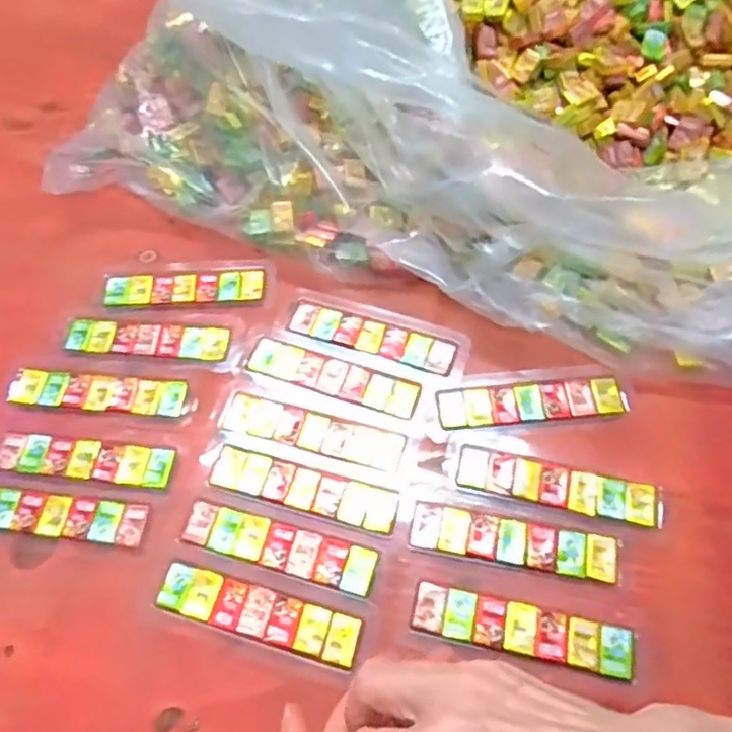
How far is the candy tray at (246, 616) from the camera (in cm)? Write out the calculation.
Edges: (163, 581), (358, 645)
Actual size ≈ 11.8 cm
Apparent size = sqrt((358 - 163)^2 + (645 - 581)^2) = 205 px
Focal length ≈ 630 px
Depth = focal length * actual size / apparent size = 630 * 11.8 / 205 = 36.3 cm
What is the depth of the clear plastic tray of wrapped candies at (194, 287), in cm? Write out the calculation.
Edges: (102, 290), (265, 284)
Actual size ≈ 12.3 cm
Apparent size = sqrt((265 - 102)^2 + (290 - 284)^2) = 163 px
Depth = focal length * actual size / apparent size = 630 * 12.3 / 163 = 47.5 cm
